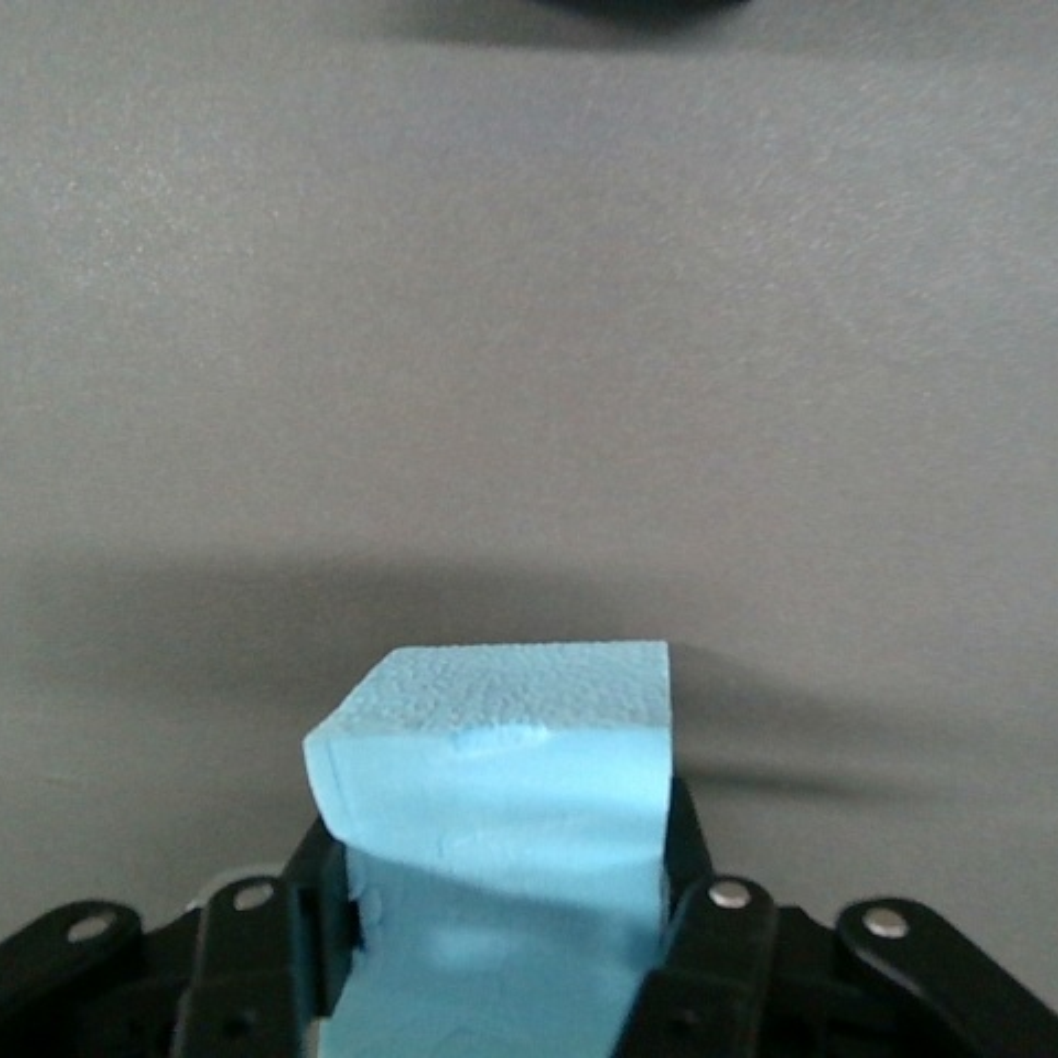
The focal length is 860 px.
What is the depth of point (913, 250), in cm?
17.7
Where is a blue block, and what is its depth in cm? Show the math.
Location: (492, 781)
Opposite edges: (349, 850), (662, 850)
Span in the image = 662 − 349 = 313 px
Physical span ≈ 4.8 cm
Distance from the camera = focal length × physical span ÷ span in the image = 860 × 4.8 ÷ 313 = 13.2 cm
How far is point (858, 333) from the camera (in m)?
0.180
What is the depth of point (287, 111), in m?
0.185
